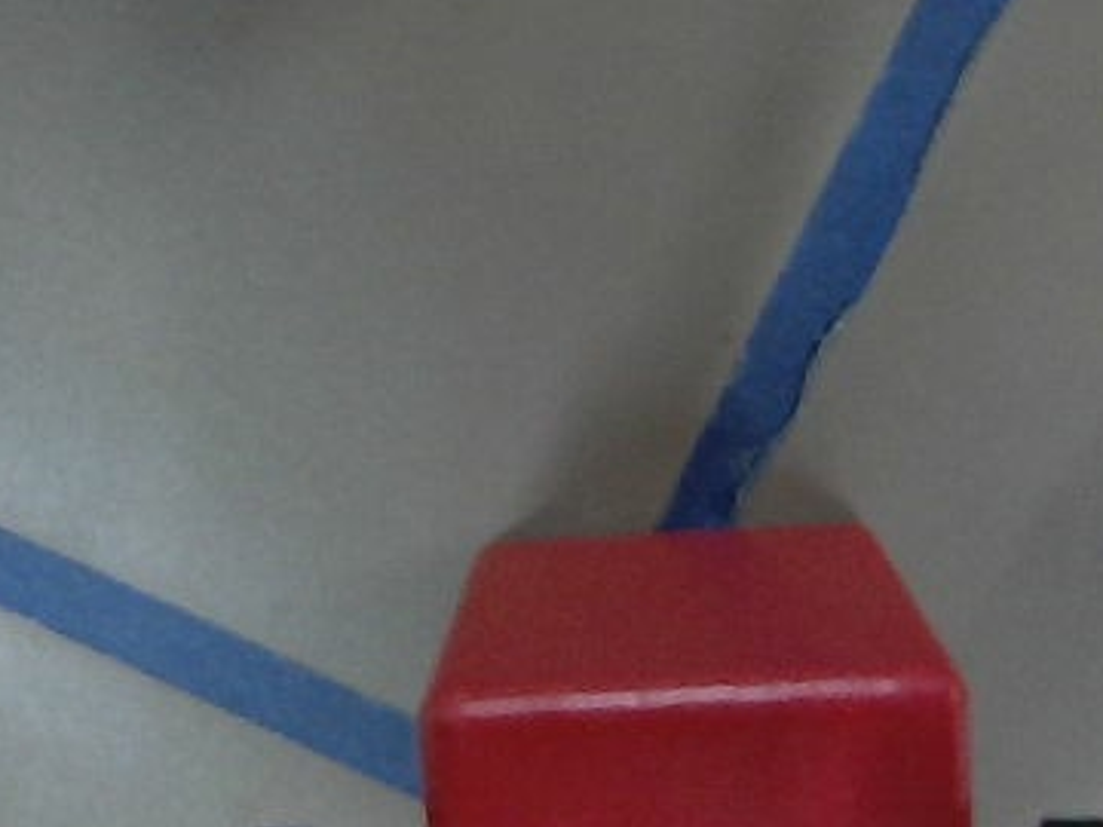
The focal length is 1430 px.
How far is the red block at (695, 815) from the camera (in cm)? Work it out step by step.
Physical span ~ 4.8 cm
Edge pixels: (431, 819), (967, 812)
Span in pixels = sqrt((967 - 431)**2 + (819 - 812)**2) = 536 px
Distance = focal length * physical span / span in pixels = 1430 * 4.8 / 536 = 12.8 cm
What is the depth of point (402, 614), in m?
0.178
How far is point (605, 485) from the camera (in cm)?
17.4
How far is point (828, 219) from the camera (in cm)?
16.7
